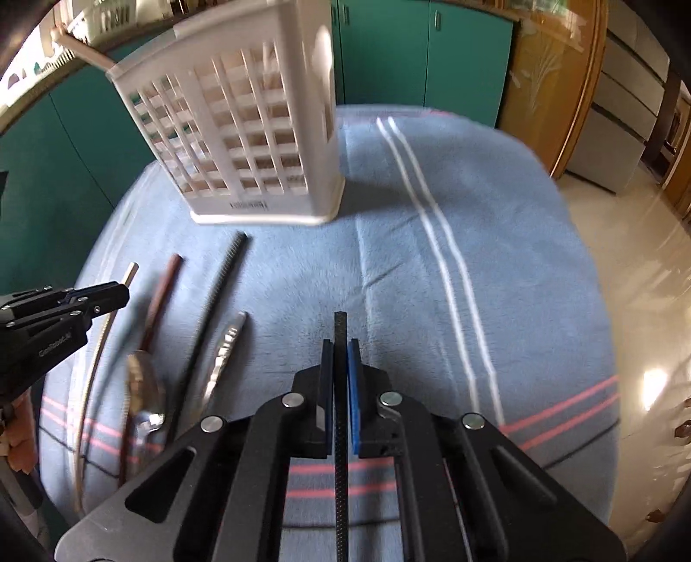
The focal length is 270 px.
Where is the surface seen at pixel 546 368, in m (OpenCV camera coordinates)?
(0.130, 0.056, 0.125)

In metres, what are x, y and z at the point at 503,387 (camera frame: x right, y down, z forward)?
(0.093, 0.062, 0.125)

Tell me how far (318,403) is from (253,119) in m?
0.149

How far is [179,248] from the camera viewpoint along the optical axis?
198mm

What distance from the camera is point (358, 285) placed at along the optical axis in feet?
0.552

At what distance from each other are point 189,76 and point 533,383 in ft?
0.886

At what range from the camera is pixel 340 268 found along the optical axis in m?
0.176

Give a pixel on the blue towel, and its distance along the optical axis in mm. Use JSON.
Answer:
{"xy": [432, 268], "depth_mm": 170}

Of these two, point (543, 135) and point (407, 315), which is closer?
point (407, 315)

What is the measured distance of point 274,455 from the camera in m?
0.055

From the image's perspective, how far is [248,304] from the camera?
167mm

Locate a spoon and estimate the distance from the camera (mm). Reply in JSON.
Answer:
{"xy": [145, 389], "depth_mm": 121}

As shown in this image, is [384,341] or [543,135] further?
[543,135]

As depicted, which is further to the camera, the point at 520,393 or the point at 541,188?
the point at 541,188

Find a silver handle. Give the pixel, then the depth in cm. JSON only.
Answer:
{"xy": [225, 346], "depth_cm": 15.1}

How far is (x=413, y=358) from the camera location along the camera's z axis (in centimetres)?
14.1

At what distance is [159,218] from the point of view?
8.77 inches

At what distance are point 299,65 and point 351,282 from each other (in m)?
0.132

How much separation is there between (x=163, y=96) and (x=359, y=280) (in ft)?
0.590

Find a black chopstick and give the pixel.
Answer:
[340, 329]

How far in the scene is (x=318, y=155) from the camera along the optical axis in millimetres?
153

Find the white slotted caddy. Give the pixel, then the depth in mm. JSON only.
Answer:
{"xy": [242, 143], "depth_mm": 141}
